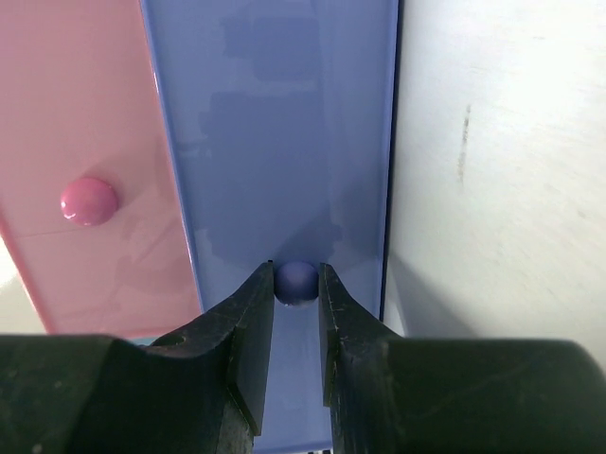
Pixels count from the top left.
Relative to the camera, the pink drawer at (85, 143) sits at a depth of 14 centimeters.
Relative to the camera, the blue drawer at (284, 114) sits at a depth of 12 centimeters.
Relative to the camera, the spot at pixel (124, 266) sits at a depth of 17 centimeters.
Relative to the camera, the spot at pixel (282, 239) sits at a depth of 14 centimeters.
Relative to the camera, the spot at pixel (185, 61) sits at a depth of 12 centimeters.
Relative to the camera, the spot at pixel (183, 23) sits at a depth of 11 centimeters.
